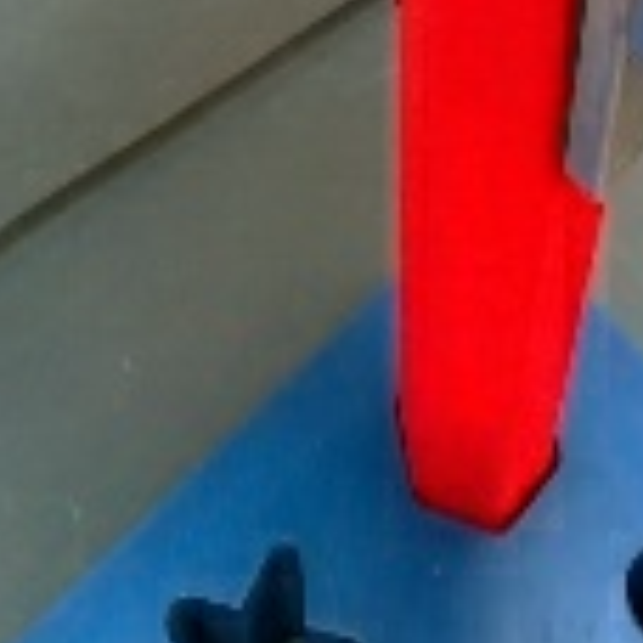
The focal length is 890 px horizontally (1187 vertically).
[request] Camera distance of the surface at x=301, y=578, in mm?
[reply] 225
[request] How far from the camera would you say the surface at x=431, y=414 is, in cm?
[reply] 19.5
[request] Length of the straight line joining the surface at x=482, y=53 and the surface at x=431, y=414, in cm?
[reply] 7.7
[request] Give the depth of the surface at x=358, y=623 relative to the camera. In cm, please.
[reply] 21.0
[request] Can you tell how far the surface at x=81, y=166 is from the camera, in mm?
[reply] 327
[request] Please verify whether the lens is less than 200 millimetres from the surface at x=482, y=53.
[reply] yes
